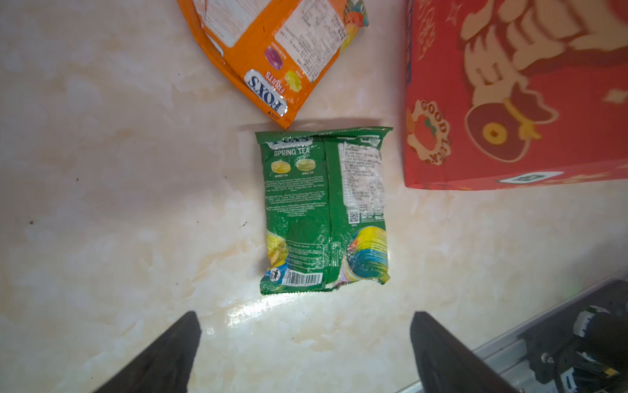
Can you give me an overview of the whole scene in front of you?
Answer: You are looking at a shiny, cream-coloured marbled surface with a green packet in the middle and an orange packet above it. A red box with printed artwork sits at the upper right, and dark mechanical hardware shows in the lower right corner. The dark, blurry tips of your gripper stick up from the bottom edge.
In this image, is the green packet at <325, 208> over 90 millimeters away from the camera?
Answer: Yes
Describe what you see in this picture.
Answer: A green packet lies on a pale marbled surface, with an orange packet and part of a red printed box near the top.
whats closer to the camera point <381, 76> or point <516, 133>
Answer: That would be point <516, 133>.
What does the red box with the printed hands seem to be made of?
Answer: Cardboard or stiff paper
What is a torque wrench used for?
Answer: It tightens bolts or nuts to a set amount of torque.
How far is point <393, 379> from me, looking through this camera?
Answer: 268 millimeters or so.
